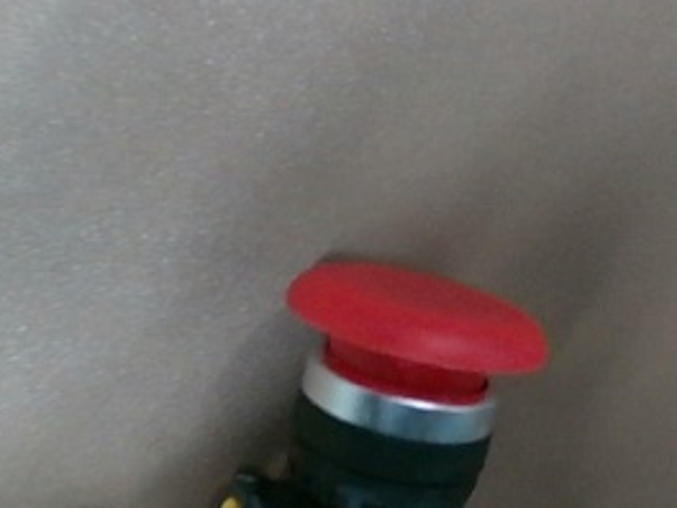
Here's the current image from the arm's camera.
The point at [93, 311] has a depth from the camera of 6.3 inches.
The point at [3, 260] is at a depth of 6.2 inches.
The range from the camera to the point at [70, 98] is 6.2 inches.
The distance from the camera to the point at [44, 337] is 6.3 inches.
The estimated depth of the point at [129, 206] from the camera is 6.3 inches.
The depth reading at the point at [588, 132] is 6.4 inches.
